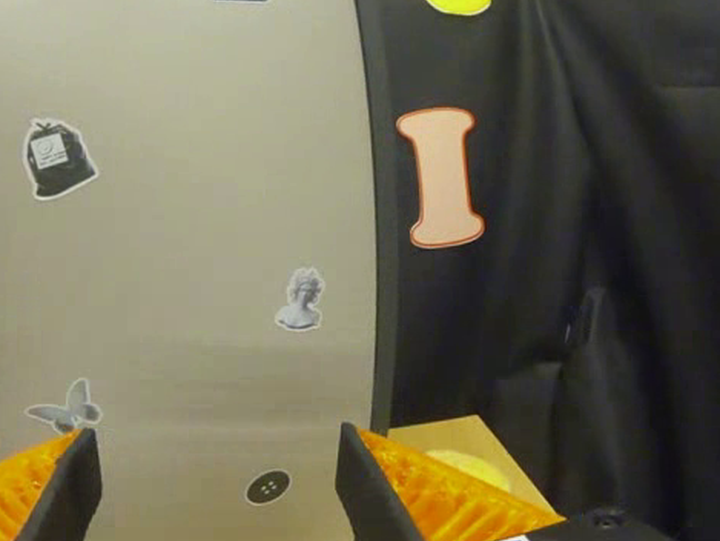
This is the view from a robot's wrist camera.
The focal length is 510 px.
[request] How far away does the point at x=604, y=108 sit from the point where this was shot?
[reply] Approximately 875 millimeters
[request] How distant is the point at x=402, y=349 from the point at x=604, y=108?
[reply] Approximately 711 millimeters
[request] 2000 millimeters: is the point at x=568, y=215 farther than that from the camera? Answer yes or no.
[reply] No
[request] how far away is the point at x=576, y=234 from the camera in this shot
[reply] Approximately 1018 millimeters
